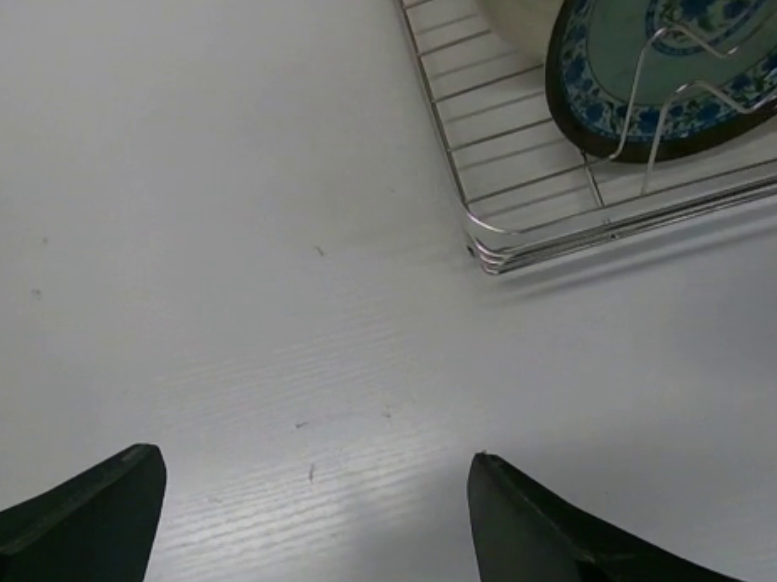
Operator: Advance the TCP 32 cm along its approach direction: would it remain short of the blue-patterned plate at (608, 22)?
Robot: No
Operator: Is the blue-patterned plate left or right of the robot hand?
Robot: Right
